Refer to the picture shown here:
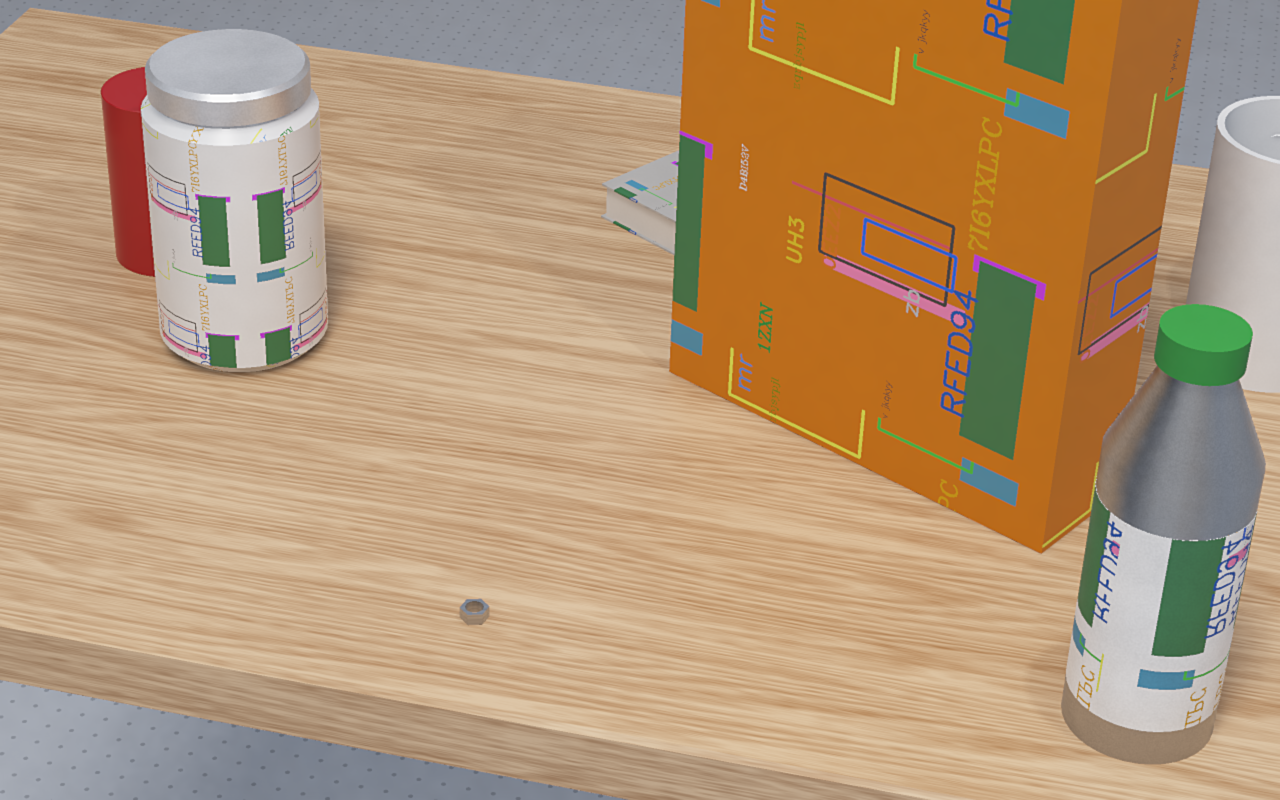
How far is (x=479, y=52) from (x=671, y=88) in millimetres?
284

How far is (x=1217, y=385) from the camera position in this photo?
0.811m

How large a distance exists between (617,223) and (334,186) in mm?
141

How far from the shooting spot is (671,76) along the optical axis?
346.2 centimetres

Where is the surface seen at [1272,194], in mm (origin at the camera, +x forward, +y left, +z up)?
(1042, -262, 85)

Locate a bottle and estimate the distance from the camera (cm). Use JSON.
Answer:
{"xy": [1167, 547], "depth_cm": 83.2}

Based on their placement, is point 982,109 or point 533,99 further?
point 533,99

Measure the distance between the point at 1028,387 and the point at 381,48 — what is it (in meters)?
2.649

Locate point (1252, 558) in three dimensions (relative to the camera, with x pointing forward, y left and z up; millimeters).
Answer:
(987, -240, -62)

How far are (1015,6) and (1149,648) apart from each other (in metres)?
0.230

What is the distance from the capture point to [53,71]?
4.328ft

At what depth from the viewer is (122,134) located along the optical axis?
1.108 metres

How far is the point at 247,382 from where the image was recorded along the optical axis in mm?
1072

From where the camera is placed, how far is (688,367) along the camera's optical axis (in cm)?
107.9

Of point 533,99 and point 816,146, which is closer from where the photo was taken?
point 816,146

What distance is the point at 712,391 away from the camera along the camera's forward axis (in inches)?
42.30

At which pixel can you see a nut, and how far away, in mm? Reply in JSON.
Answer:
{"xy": [474, 611], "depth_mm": 943}

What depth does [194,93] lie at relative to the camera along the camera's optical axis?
39.63 inches

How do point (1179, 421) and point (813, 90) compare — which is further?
point (813, 90)
